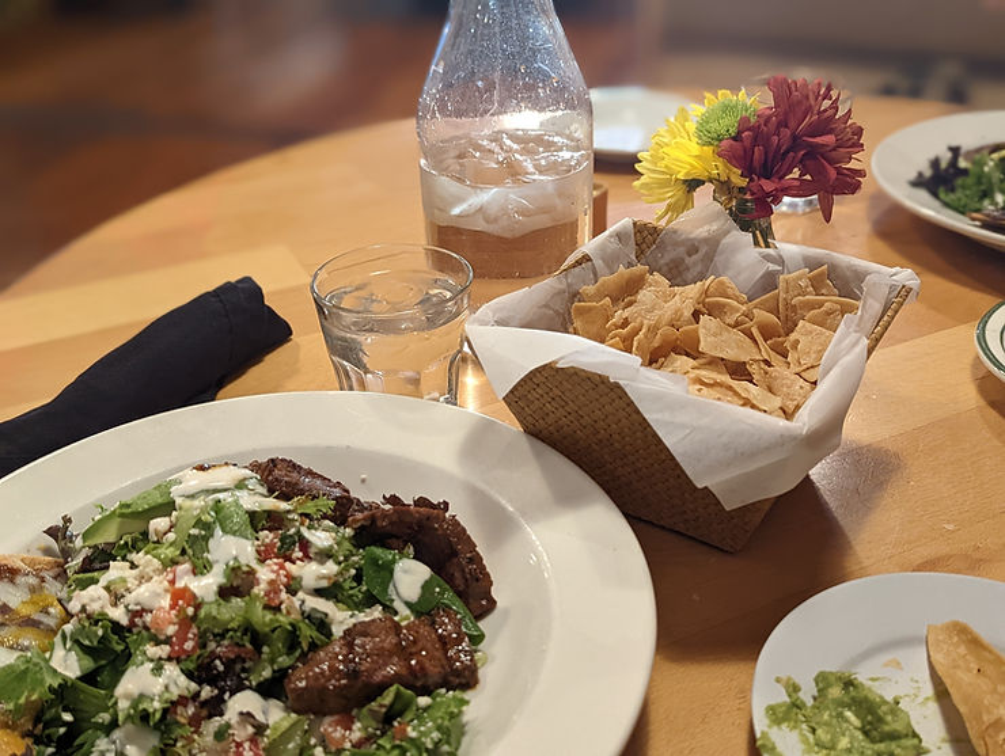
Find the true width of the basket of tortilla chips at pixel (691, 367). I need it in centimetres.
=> Approximately 19.0 centimetres.
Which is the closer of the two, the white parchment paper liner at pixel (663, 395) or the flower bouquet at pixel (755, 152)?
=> The closer one is the white parchment paper liner.
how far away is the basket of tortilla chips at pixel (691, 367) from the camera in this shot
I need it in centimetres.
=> 74.4 centimetres, roughly.
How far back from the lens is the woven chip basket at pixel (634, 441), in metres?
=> I'd estimate 0.709 metres.
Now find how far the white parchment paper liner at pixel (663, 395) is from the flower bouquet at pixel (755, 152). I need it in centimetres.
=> Approximately 18.1 centimetres.
